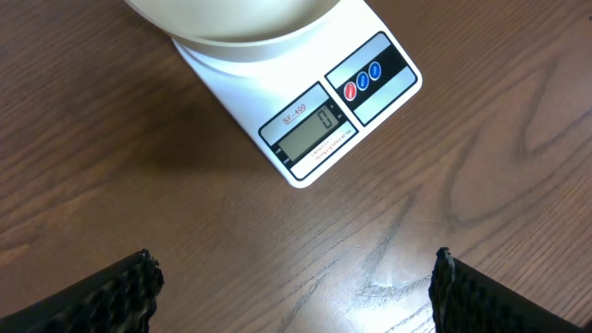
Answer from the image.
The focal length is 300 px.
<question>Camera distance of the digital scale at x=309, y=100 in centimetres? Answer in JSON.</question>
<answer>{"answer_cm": 25.2}</answer>
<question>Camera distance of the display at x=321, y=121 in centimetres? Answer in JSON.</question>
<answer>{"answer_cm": 25.3}</answer>
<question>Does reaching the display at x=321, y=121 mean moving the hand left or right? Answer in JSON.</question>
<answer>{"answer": "right"}</answer>
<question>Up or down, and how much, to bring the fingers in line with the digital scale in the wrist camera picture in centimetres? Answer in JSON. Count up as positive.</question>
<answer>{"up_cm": 1.1}</answer>
